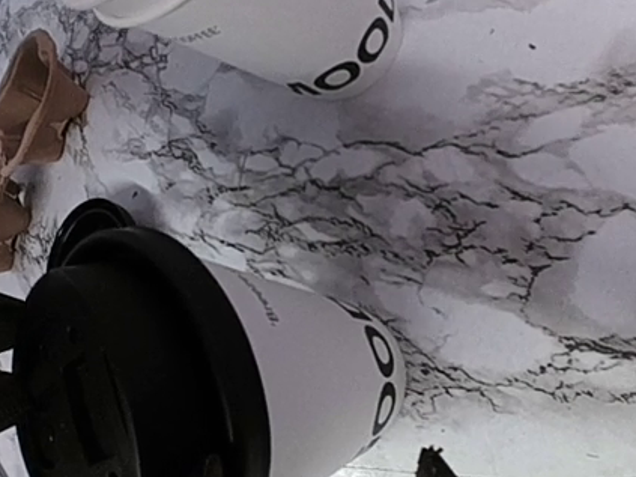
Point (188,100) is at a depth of 0.285m.
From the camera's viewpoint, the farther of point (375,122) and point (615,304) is point (375,122).
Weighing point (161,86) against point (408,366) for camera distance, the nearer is point (408,366).
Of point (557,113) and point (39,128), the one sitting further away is point (39,128).
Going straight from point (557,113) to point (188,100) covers 0.199m.
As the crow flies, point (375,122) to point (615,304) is 0.122m.
